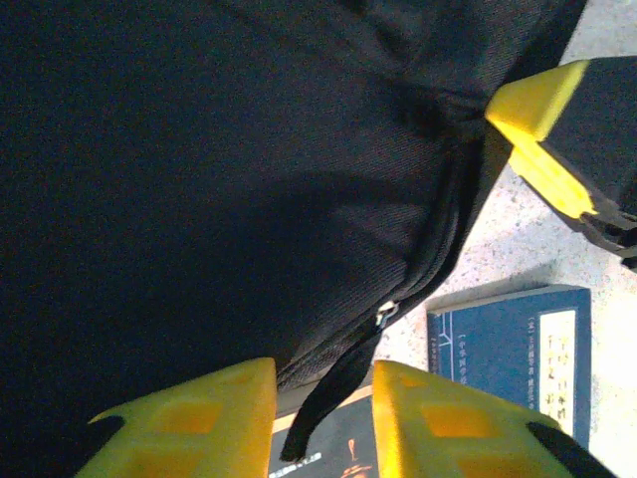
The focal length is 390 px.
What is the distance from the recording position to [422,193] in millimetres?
169

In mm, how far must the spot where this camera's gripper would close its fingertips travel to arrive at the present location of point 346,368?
41

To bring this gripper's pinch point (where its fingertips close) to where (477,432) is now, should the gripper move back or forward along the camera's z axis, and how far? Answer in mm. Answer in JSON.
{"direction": "back", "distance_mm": 25}

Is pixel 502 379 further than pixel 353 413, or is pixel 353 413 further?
pixel 502 379

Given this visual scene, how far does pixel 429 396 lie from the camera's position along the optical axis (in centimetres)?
7.2

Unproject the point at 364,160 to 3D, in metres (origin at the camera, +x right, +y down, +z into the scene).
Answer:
(0.019, -0.033, 0.163)

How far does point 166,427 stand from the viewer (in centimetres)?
6.5

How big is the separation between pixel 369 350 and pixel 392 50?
0.124 metres

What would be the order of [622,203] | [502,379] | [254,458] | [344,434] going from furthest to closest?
[502,379], [344,434], [622,203], [254,458]

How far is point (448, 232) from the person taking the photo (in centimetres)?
16.0

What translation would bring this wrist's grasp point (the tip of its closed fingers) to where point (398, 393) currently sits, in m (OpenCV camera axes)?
(0.014, -0.005, -0.021)

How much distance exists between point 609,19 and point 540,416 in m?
0.399

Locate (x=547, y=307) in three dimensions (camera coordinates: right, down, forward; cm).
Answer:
(15.2, 4.5, 25.4)

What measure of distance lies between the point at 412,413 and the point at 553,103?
0.137m

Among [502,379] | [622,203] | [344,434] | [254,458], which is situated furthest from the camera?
[502,379]

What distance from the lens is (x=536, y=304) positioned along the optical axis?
0.821 ft

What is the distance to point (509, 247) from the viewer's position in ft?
0.847

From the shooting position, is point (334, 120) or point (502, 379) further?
point (502, 379)

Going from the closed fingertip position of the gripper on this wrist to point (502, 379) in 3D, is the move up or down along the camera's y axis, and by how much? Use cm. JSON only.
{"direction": "down", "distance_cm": 5.4}

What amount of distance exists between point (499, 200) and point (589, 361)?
0.452ft

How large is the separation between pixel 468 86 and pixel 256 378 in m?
0.162

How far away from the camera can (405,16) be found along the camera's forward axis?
16.2 cm

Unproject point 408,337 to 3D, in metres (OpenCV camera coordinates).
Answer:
(0.050, 0.054, 0.214)

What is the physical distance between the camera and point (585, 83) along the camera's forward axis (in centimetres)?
14.5

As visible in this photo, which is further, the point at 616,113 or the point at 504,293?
the point at 504,293

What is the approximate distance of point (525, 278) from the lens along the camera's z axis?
26.8 cm

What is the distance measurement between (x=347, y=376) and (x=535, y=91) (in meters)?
0.135
